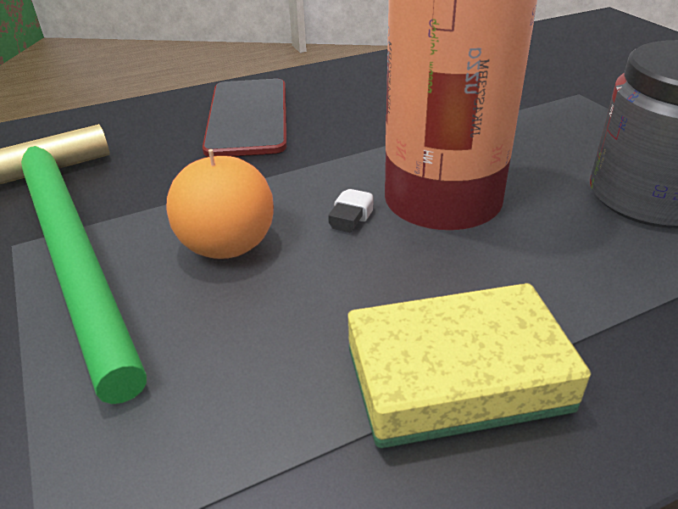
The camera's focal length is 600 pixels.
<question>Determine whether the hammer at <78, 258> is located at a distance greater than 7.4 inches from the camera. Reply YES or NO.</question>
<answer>YES</answer>
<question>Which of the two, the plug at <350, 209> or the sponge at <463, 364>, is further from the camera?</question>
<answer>the plug</answer>
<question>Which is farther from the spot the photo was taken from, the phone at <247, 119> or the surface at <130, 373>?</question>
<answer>the phone at <247, 119></answer>
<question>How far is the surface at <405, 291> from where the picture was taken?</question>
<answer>14.5 inches</answer>
